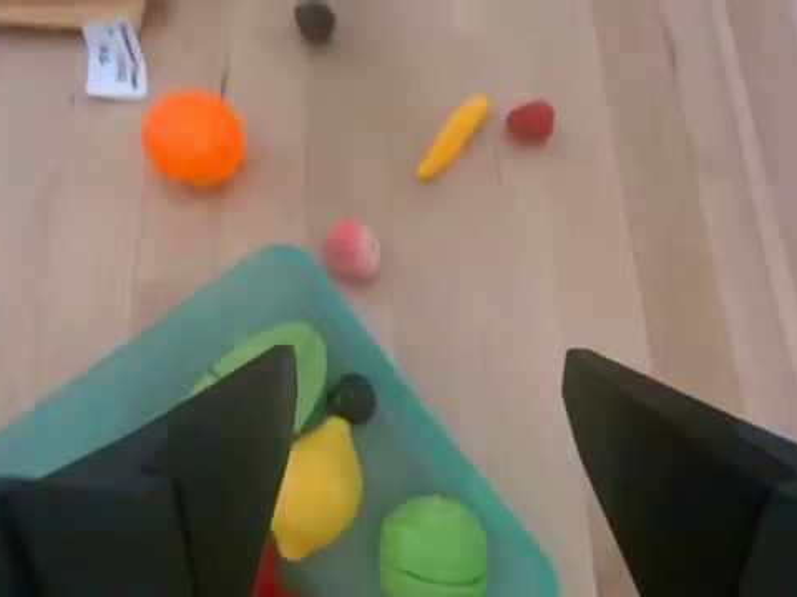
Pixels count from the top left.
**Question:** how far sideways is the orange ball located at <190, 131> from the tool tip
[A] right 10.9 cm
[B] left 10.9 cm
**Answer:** [B]

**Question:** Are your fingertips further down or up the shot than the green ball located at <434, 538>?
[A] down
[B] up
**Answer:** [B]

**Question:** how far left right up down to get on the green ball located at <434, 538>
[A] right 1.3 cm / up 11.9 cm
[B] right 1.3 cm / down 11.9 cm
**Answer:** [B]

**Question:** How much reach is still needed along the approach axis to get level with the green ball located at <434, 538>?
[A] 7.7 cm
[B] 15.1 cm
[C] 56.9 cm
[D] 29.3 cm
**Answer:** [A]

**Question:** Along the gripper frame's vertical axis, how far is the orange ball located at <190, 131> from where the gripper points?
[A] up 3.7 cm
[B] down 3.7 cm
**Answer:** [A]

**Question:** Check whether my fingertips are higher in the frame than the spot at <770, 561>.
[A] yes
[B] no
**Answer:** [A]

